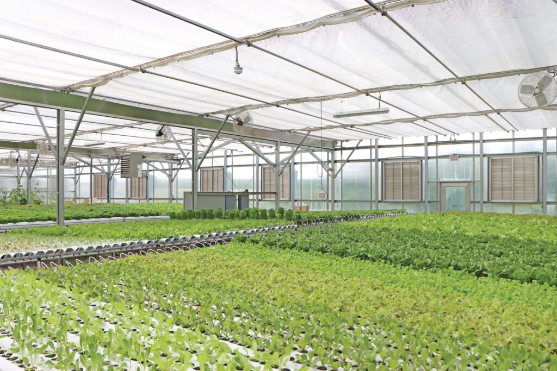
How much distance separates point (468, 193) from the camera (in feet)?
45.8

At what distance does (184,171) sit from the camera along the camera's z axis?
2233 cm

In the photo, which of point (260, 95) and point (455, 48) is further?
point (260, 95)

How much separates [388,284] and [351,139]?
45.2ft

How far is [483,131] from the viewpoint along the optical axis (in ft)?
45.2

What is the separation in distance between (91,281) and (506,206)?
48.5ft

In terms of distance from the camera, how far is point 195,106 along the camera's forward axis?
988 centimetres

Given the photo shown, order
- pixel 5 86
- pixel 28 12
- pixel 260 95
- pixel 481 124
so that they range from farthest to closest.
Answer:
pixel 481 124, pixel 260 95, pixel 5 86, pixel 28 12

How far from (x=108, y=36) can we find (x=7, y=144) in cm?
1208

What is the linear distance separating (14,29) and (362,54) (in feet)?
14.8

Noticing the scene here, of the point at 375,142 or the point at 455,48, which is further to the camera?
the point at 375,142

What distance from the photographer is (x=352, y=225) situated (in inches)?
309

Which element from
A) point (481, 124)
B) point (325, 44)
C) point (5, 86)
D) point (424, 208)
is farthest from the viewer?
point (424, 208)

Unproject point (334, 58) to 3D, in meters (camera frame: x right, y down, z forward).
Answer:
(0.85, -1.91, 6.25)

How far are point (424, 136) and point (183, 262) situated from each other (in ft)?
44.1

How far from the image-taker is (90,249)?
5191mm

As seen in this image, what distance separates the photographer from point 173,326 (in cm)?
253

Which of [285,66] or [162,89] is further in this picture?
[162,89]

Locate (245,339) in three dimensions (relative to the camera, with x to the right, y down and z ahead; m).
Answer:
(-0.18, 0.82, 2.22)

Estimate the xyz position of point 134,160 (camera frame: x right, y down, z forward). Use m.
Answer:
(-4.20, -0.73, 12.10)

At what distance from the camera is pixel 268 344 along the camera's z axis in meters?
2.17

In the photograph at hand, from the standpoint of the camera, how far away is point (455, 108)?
10242 mm

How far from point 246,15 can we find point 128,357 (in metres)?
3.75
